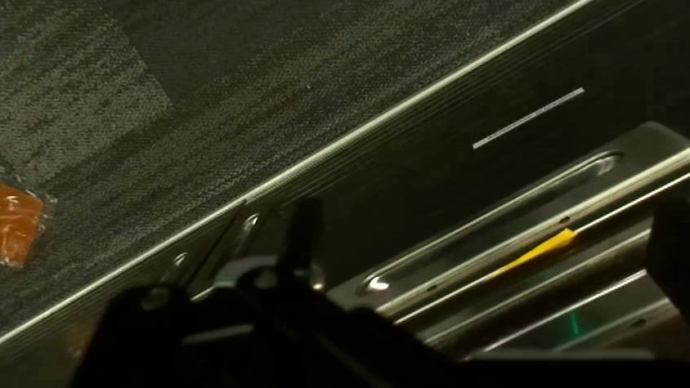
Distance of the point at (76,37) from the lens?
about 1026 mm
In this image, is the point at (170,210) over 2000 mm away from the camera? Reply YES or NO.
NO
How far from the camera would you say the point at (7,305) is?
about 1189 mm
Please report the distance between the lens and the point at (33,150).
about 1093 mm
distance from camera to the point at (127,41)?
about 1021 mm
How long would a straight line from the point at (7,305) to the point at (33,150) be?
about 320 mm
